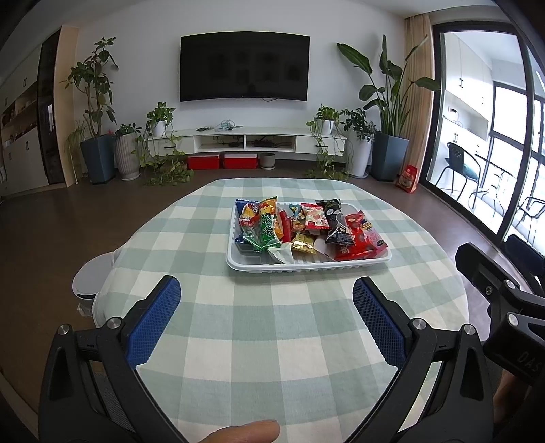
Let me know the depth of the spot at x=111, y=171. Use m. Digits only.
1.83

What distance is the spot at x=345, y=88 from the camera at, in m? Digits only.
1.85

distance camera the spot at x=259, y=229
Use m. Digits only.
0.35

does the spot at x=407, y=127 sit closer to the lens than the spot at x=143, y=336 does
no

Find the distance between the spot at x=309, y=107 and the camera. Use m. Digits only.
1.98

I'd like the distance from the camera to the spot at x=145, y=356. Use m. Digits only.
0.06

